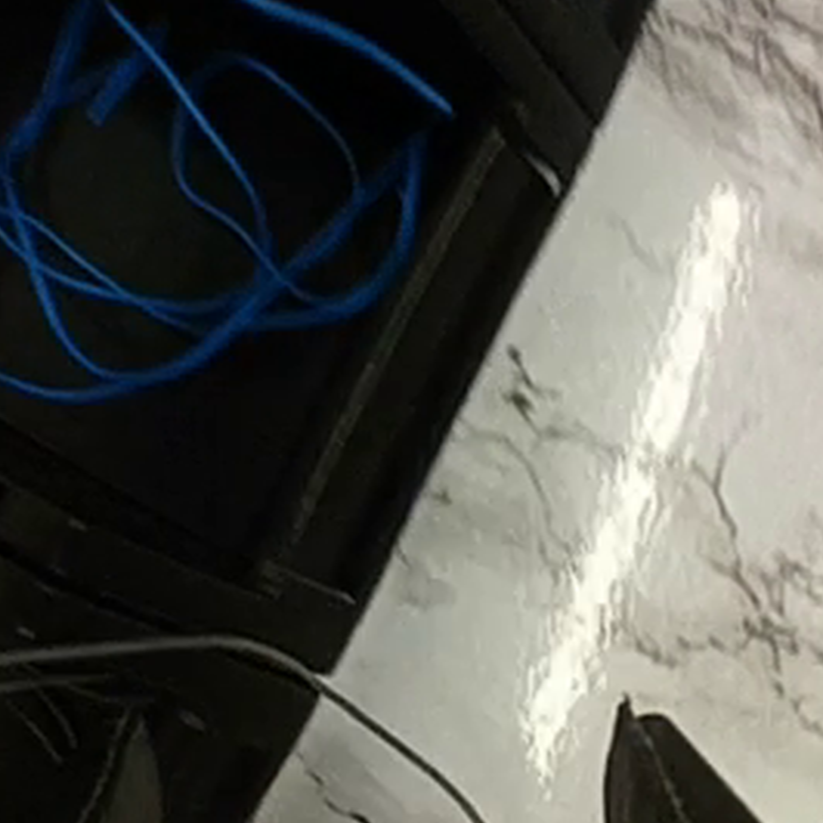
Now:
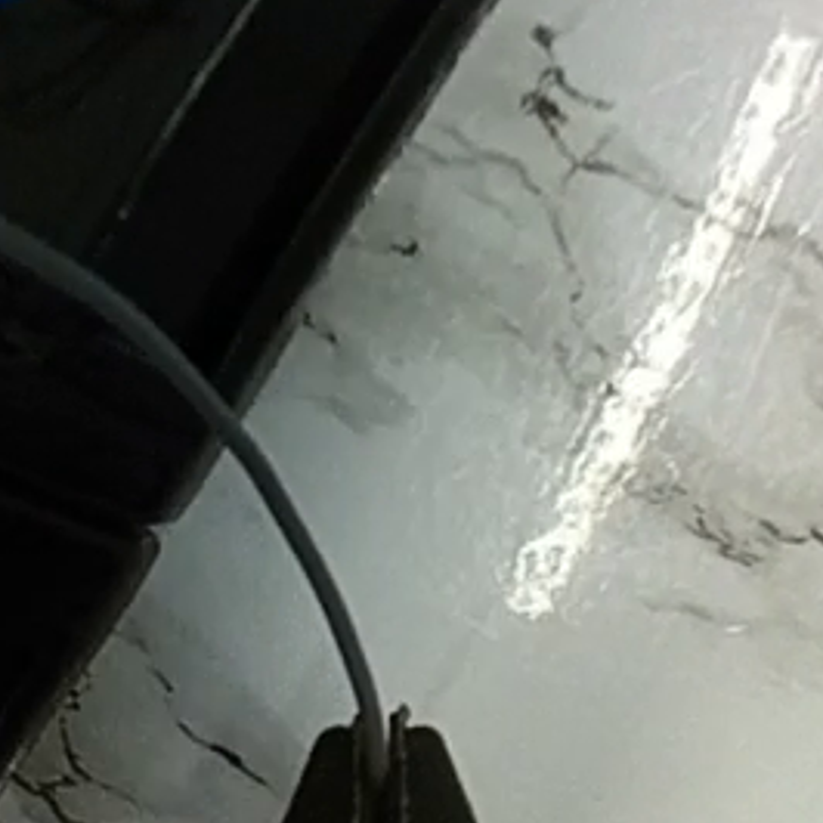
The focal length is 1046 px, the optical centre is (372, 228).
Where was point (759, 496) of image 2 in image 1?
[673, 623]
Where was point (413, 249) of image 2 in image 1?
[445, 497]
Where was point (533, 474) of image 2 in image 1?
[532, 625]
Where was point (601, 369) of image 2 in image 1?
[567, 557]
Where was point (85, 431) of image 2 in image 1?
[294, 628]
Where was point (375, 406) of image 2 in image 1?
[432, 594]
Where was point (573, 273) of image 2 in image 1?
[545, 501]
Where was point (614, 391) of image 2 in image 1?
[576, 569]
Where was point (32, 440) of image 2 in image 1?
[270, 637]
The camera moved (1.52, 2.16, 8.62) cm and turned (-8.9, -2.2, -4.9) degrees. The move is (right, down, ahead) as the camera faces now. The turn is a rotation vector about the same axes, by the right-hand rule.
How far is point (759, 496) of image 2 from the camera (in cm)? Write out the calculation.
Same point in image 1: (673, 623)
Lens distortion: too large to triangulate
Depth by eye: about 13.0 cm
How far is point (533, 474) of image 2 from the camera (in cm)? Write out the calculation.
Same point in image 1: (532, 625)
Lens distortion: too large to triangulate
Depth by eye: about 13.2 cm
